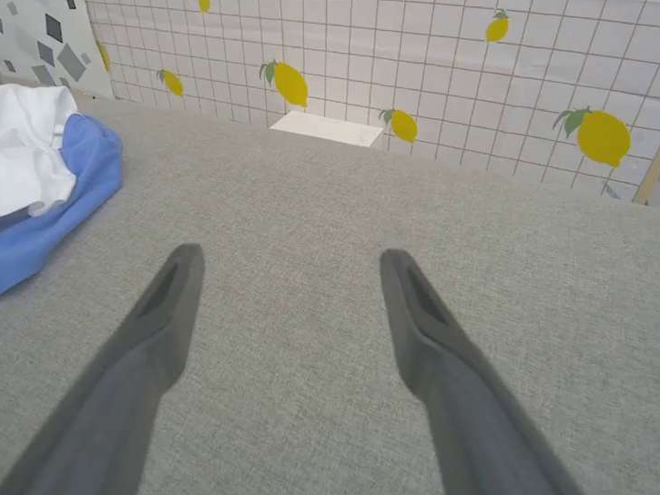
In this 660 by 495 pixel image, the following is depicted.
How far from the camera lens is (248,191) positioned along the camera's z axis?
0.340m

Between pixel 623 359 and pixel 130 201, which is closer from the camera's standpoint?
pixel 623 359

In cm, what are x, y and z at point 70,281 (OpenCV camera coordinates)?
(-15.7, 2.1, 25.9)

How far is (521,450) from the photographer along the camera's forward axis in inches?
2.57

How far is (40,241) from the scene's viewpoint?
0.858 feet

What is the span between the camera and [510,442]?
6.6 centimetres

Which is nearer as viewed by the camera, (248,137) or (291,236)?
(291,236)

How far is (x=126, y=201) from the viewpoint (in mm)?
324

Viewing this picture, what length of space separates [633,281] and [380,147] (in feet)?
2.341

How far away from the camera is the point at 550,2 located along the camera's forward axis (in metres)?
0.695

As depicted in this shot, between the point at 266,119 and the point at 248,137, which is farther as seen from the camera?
the point at 266,119

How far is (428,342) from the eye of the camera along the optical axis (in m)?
0.085

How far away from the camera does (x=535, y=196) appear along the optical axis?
362 millimetres

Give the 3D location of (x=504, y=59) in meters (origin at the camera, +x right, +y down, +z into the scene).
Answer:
(0.292, -0.315, 0.768)

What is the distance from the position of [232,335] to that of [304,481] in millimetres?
80

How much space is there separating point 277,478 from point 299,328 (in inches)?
2.95

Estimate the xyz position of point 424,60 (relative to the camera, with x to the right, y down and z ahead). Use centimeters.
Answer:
(17.1, -33.9, 81.6)

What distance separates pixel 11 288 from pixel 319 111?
0.798m

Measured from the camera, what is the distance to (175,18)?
3.151 ft

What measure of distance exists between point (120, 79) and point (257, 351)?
1.178 meters

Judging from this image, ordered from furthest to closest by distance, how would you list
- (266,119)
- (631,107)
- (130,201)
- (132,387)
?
(266,119)
(631,107)
(130,201)
(132,387)

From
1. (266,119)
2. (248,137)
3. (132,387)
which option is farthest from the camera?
(266,119)

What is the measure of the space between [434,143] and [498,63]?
0.610 feet
